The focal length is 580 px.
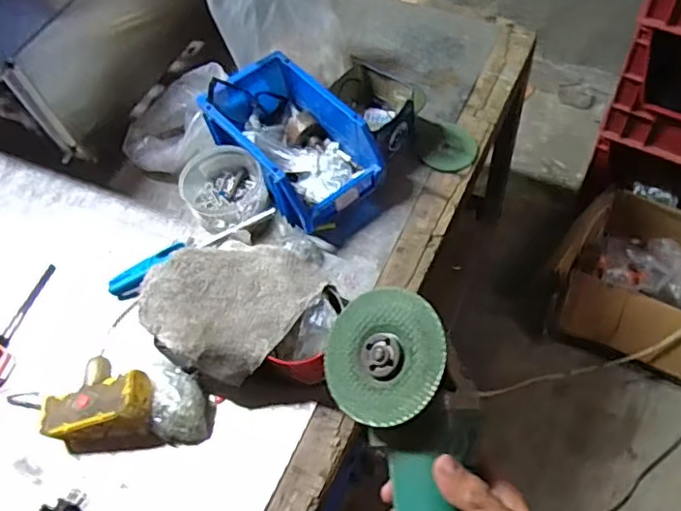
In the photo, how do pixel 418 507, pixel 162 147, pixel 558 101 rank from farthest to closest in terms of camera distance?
pixel 558 101
pixel 162 147
pixel 418 507

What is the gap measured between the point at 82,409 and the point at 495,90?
0.78 metres

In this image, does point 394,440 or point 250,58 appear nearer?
point 394,440

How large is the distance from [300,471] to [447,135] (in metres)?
0.56

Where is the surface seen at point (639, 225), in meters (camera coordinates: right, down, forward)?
(0.793, -0.082, 1.464)

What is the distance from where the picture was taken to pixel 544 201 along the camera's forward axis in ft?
5.52

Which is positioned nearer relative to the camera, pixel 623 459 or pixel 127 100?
pixel 127 100

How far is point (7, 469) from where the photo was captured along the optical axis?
737 millimetres

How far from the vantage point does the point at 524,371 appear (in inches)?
56.69

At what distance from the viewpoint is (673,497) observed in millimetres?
1238

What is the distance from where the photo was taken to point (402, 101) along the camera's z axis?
34.64 inches

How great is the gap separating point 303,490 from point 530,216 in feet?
3.85

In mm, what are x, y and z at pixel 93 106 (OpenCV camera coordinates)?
(-374, -225, 965)

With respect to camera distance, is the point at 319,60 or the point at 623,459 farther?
the point at 623,459

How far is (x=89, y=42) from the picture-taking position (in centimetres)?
92.4

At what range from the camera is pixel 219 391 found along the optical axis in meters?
0.75

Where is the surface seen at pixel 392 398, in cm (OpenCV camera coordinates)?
(3.4, 9.2, 36.9)

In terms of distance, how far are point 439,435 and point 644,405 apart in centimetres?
122.4

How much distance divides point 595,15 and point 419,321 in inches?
66.11

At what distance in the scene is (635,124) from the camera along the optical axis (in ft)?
4.34

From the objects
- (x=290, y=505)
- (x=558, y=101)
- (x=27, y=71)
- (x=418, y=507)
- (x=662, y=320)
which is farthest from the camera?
(x=558, y=101)

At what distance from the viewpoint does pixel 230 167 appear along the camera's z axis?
2.919ft

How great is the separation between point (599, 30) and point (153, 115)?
1374 millimetres
